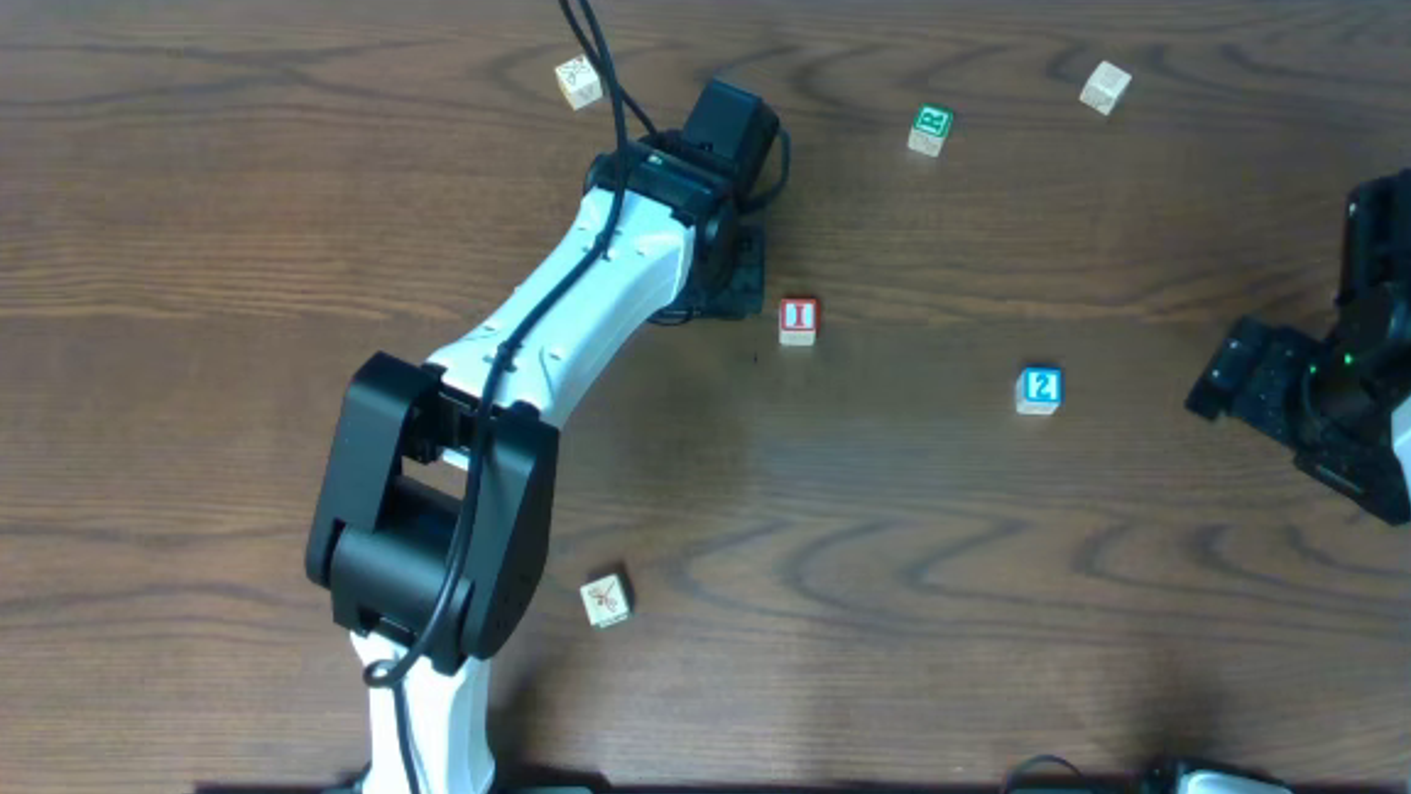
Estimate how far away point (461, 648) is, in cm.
50.5
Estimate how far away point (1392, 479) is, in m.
0.64
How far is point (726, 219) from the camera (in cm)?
65.0
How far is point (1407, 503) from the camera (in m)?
0.66
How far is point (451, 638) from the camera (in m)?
0.50
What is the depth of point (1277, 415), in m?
0.66
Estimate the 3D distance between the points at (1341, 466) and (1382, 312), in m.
0.18
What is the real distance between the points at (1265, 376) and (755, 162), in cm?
34.0
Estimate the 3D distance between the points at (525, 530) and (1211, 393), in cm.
43.1
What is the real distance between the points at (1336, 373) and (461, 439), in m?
0.44
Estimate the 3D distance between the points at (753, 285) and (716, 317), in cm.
4.0
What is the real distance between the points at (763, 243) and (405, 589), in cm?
40.3
